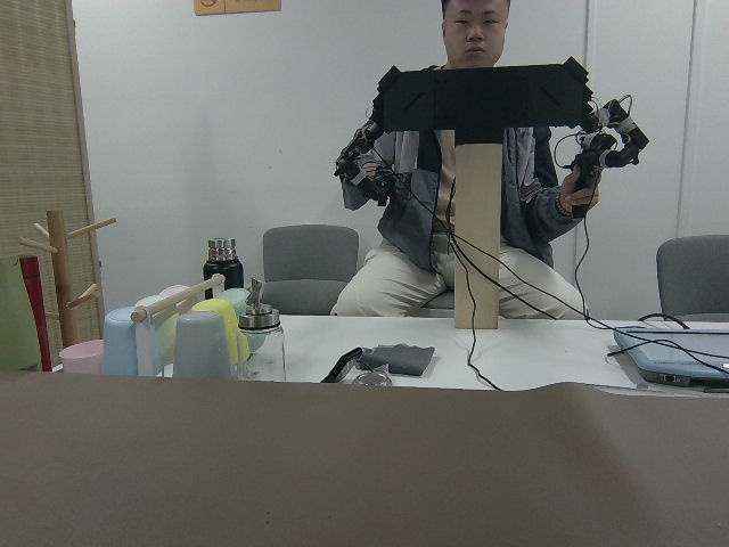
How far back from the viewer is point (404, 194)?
5.001ft

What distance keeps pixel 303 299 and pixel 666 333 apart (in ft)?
5.166

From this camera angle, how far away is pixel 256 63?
239.6 cm

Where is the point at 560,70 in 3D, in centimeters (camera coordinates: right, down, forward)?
(38.7, -40.8, 104.5)

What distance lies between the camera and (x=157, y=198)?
2.565 metres

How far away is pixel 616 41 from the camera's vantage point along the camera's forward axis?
221.9 cm

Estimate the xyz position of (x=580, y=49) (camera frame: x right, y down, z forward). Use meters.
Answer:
(0.912, -0.963, 2.243)

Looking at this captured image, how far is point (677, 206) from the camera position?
7.559 feet

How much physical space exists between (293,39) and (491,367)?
195.7cm

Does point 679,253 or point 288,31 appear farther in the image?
point 288,31

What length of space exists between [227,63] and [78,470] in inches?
91.37

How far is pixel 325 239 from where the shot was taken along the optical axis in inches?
92.45

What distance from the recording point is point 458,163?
111.0 cm

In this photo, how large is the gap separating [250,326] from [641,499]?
0.446m

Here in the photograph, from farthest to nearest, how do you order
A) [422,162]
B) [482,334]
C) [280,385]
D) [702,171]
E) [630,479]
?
[702,171]
[422,162]
[482,334]
[280,385]
[630,479]

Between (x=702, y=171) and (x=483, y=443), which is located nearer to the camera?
(x=483, y=443)

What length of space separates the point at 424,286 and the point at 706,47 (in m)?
1.720

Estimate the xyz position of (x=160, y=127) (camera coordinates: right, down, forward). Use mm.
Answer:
(-969, -706, 2502)

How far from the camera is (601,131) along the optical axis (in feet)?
3.680

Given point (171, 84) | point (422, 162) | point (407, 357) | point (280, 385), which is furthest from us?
point (171, 84)

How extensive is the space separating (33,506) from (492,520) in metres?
0.321

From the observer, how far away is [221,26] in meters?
2.385

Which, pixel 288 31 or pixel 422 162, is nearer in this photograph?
pixel 422 162
